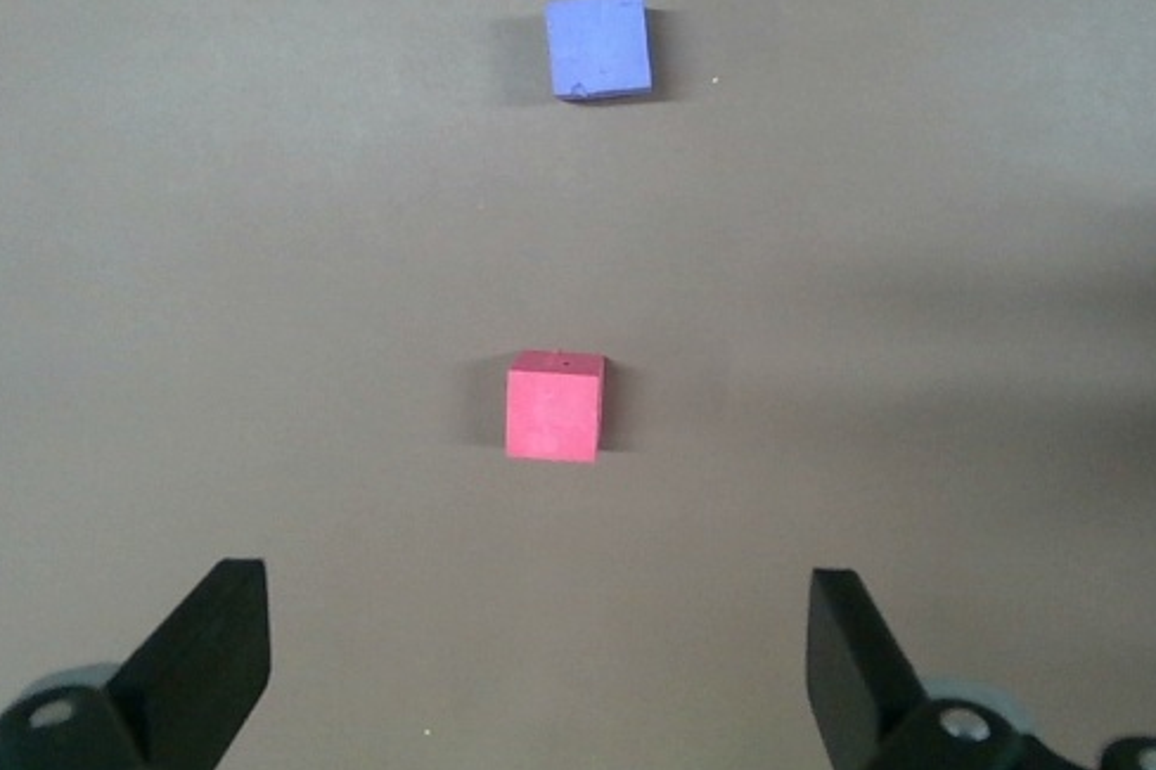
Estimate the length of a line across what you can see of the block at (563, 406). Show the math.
Physical span ≈ 6.0 cm
Edges: (508, 402), (600, 409)
Span in the image = √((600 − 508)² + (409 − 402)²) = 92 px
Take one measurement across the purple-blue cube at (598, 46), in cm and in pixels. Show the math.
Physical span ≈ 6.0 cm
Edges: (551, 51), (648, 41)
Span in the image = √((648 − 551)² + (51 − 41)²) = 98 px
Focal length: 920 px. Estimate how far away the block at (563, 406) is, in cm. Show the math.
Distance from the camera = focal length × physical span / span in the image = 920 × 6.0 / 92 = 60.0 cm
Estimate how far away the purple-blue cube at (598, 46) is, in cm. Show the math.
Distance from the camera = focal length × physical span / span in the image = 920 × 6.0 / 98 = 56.3 cm
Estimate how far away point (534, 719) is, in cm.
69.3
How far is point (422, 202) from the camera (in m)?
0.646
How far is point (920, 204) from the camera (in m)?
0.628
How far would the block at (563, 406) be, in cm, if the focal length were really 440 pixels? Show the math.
Distance from the camera = focal length × physical span / span in the image = 440 × 6.0 / 92 = 28.7 cm
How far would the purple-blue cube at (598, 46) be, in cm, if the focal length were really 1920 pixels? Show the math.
Distance from the camera = focal length × physical span / span in the image = 1920 × 6.0 / 98 = 117.6 cm
